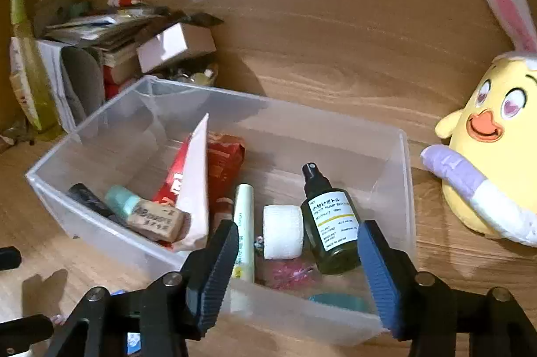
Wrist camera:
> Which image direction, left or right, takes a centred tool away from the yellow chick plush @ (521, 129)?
left
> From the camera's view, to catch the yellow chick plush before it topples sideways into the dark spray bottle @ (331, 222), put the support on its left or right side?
left
